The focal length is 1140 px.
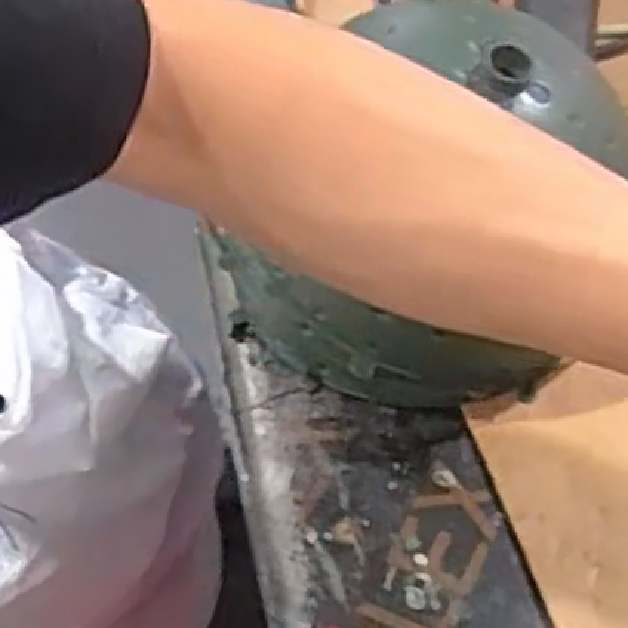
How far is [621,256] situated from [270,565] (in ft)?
0.812

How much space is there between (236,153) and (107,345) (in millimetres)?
526

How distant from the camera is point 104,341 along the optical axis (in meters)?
0.874

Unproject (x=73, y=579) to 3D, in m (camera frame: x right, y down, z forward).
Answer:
(-0.169, 0.187, 0.793)

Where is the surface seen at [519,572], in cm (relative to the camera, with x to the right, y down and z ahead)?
(9.3, 11.7, 51.2)

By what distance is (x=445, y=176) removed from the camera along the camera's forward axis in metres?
0.349

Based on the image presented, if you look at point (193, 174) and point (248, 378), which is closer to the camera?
point (193, 174)

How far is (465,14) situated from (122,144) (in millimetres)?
248

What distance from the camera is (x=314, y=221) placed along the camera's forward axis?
36.8cm

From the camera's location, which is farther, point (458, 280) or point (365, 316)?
point (365, 316)

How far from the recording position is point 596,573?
508 mm

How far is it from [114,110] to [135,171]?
0.034 m

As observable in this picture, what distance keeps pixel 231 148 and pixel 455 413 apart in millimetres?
251

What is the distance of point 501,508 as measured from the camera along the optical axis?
531mm

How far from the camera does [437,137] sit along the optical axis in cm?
35.0

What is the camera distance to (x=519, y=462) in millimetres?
543

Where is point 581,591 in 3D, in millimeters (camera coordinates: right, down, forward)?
(119, 124, 503)

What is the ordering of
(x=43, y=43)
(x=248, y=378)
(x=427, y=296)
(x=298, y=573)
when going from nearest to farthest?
(x=43, y=43)
(x=427, y=296)
(x=298, y=573)
(x=248, y=378)

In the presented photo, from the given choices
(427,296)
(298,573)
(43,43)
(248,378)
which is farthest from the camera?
(248,378)

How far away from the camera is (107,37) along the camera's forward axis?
0.346 metres

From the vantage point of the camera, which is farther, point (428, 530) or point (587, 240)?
point (428, 530)

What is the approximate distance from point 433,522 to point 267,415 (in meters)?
0.101

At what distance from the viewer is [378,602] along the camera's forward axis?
50.3 centimetres
